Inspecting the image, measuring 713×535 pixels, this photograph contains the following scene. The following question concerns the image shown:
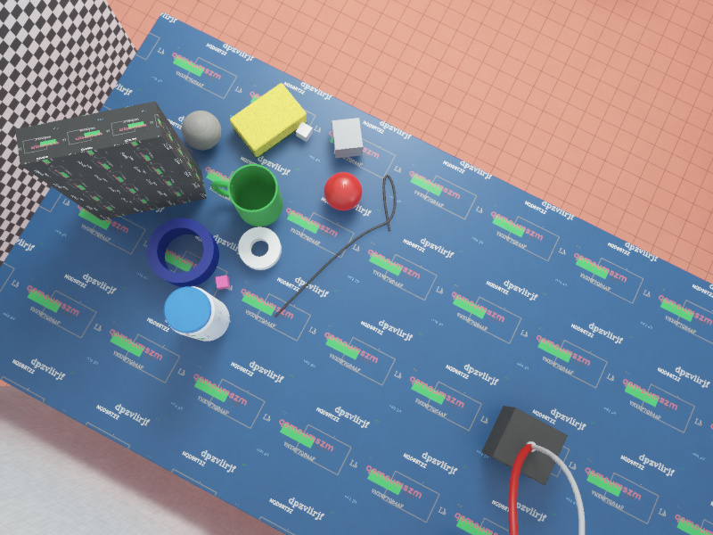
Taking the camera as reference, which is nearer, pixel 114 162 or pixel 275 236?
pixel 114 162

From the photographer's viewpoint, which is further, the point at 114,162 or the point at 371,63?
the point at 371,63

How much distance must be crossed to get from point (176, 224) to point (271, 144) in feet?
0.71

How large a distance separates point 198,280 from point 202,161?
219 millimetres

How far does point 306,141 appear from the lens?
1.12 metres

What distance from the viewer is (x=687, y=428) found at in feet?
3.44

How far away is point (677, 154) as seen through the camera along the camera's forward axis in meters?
1.84

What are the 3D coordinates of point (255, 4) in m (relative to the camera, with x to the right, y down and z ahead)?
(-0.305, -0.795, 1.890)

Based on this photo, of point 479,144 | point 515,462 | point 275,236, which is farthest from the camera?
point 479,144

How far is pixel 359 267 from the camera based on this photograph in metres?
1.08

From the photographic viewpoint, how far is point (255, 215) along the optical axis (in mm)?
1016

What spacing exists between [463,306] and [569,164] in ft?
3.09

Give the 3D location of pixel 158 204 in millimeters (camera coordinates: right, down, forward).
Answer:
(-339, -107, 1070)

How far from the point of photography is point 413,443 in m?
1.03

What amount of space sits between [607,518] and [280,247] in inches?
27.46

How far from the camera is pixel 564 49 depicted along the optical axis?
74.44 inches

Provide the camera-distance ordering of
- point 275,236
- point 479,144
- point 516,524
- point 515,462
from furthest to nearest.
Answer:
point 479,144, point 275,236, point 515,462, point 516,524

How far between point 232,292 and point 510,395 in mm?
500

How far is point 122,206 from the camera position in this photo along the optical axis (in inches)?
40.91

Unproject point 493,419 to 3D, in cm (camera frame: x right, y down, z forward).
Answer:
(22.8, 25.3, 104.2)

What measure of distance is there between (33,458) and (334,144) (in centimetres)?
70.0

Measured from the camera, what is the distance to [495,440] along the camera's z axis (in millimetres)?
987

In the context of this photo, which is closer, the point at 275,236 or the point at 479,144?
the point at 275,236
